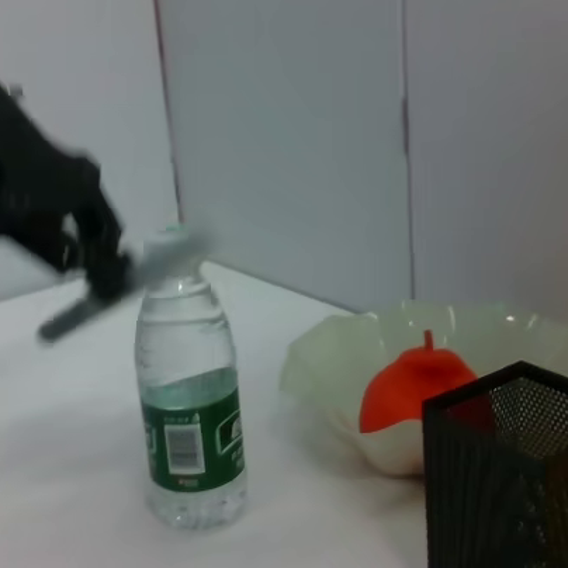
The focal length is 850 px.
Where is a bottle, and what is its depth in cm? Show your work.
Position in the image: (189, 415)
Edges: (177, 270), (200, 526)
Span in the image = sqrt((200 - 177)^2 + (526 - 270)^2) = 257 px
Physical span: about 15.3 cm
Distance = focal length * physical span / span in the image = 850 * 15.3 / 257 = 50.6 cm
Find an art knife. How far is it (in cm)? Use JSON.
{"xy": [134, 279], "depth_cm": 49.7}
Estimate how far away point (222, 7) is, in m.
0.898
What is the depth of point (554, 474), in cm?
34.9
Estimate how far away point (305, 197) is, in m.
0.852
